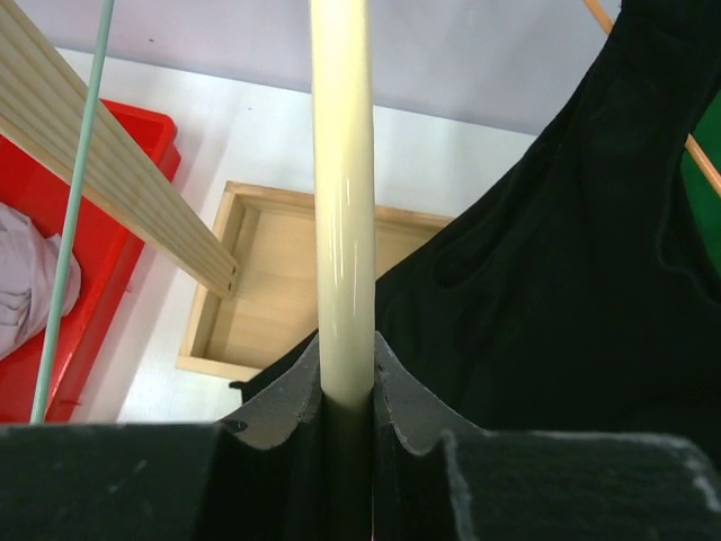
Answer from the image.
Where along the depth axis is the spot at x=225, y=393, counting from the camera? I need it in inches. Answer: 21.2in
Judging by depth only, is the spot at x=650, y=109 nearer to the viewer than the spot at x=593, y=355? Yes or no? Answer: yes
The spot at x=379, y=396 — depth? I need it in inches. Answer: 3.5in
quick check: the spot at x=659, y=259 or the spot at x=385, y=94 closer to cam? Answer: the spot at x=659, y=259
For this image, determine the depth of the spot at x=498, y=203. I need it in inches. Answer: 12.0in
The spot at x=379, y=396 from the spot at x=498, y=203, distance? I need it in inches. Answer: 9.7in
